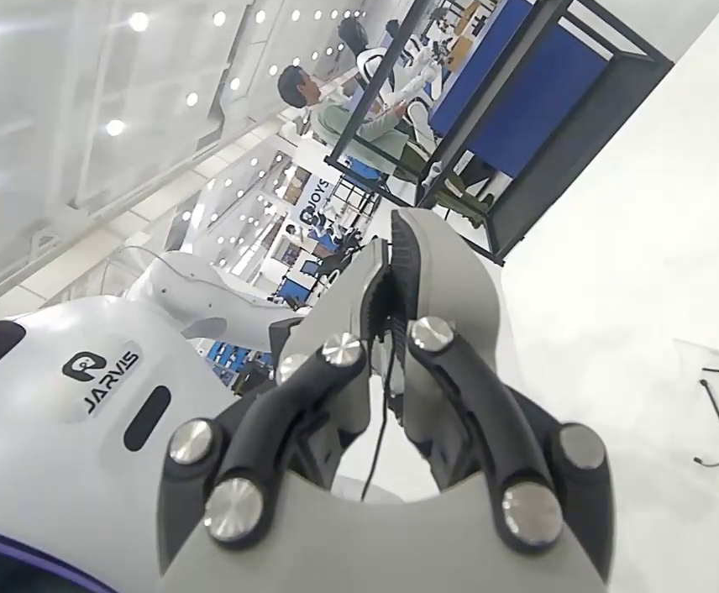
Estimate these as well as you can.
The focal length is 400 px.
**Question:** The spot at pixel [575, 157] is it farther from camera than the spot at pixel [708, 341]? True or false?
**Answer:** True

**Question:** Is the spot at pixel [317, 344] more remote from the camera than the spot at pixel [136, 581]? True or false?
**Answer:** False

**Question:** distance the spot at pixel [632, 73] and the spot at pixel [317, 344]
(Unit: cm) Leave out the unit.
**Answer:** 151.2

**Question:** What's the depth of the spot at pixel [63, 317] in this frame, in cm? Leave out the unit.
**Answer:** 45.1

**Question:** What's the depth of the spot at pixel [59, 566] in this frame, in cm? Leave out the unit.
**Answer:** 34.6

